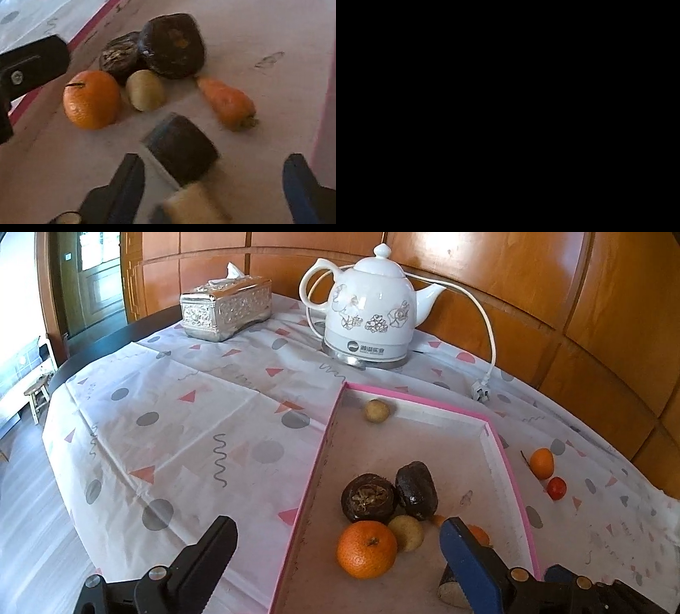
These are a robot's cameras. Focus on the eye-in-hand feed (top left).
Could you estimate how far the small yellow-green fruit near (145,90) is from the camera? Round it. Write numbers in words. nineteen centimetres
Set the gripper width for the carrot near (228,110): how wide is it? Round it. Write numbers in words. two centimetres
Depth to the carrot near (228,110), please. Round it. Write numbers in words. seventeen centimetres
